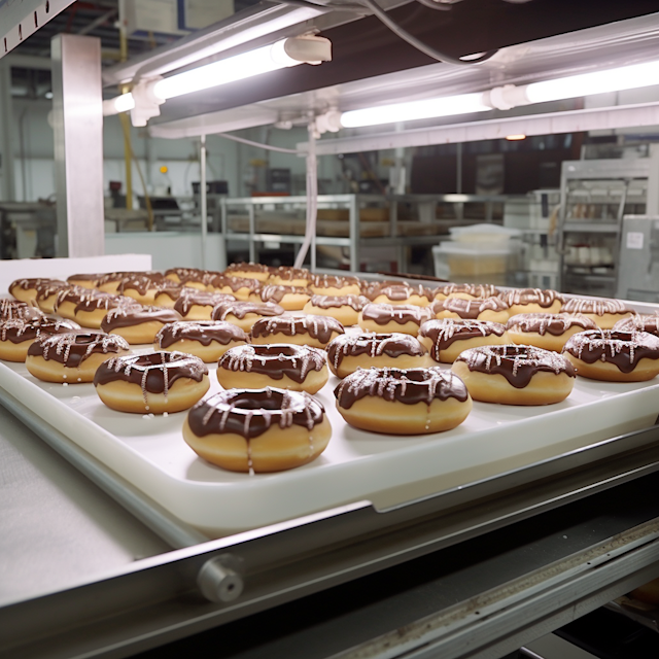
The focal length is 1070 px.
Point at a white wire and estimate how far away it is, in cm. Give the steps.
Pixel: (310, 198)
Endpoints: (301, 267), (313, 123)
Size in pixels = sqrt((313 - 301)^2 + (267 - 123)^2) = 144 px
True size ≈ 30.1 cm
Depth = focal length * true size / size in pixels = 1070 * 30.1 / 144 = 223.7 cm
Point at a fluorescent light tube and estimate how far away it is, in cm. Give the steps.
Pixel: (227, 71)
Endpoints: (153, 92), (303, 61)
Size in pixels = sqrt((303 - 153)^2 + (92 - 61)^2) = 153 px
True size ≈ 21.0 cm
Depth = focal length * true size / size in pixels = 1070 * 21.0 / 153 = 146.9 cm
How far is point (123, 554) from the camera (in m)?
1.029
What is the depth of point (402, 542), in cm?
106.1
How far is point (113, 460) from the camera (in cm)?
111.3
